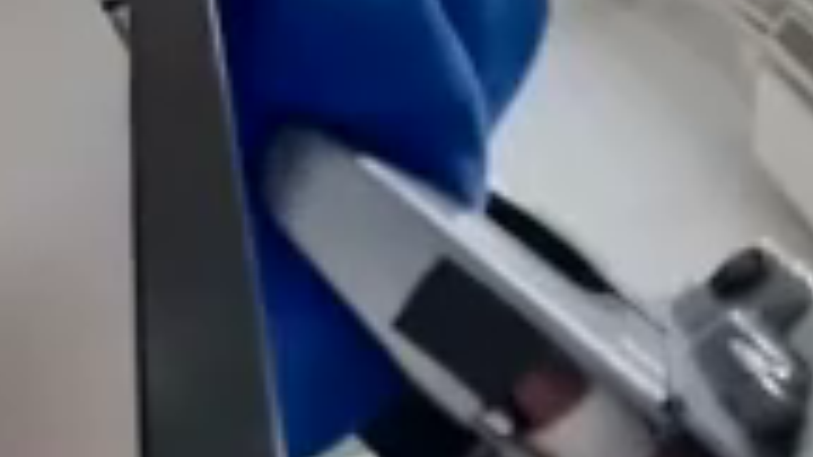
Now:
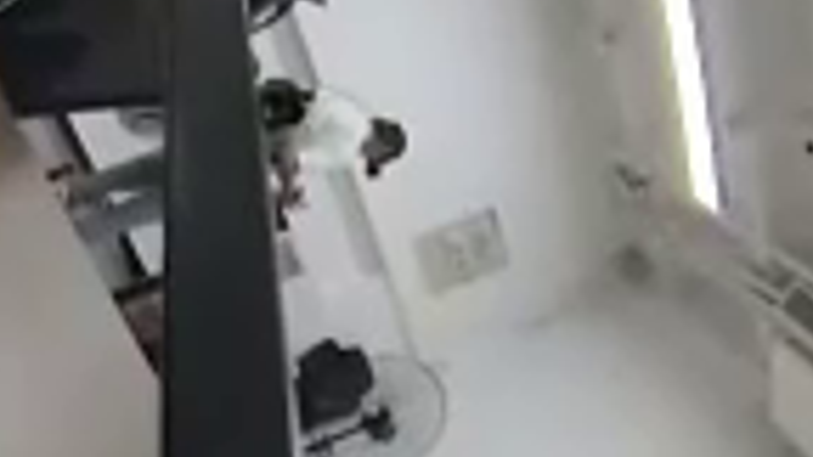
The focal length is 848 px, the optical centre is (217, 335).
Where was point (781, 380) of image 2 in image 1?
[765, 109]
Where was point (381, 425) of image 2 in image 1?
hidden
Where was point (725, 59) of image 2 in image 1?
out of view
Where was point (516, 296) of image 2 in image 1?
hidden
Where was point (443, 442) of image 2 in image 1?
hidden
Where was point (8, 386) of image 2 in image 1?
out of view
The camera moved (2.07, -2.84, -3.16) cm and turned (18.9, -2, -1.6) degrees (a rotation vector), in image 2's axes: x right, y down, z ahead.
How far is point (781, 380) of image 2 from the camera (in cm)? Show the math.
Match in image 1: (765, 109)
Lens distortion: too large to triangulate
Depth ≈ 355.0 cm
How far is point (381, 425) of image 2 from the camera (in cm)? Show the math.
Match in image 1: hidden, so can't triangulate
Depth ≈ 479.1 cm
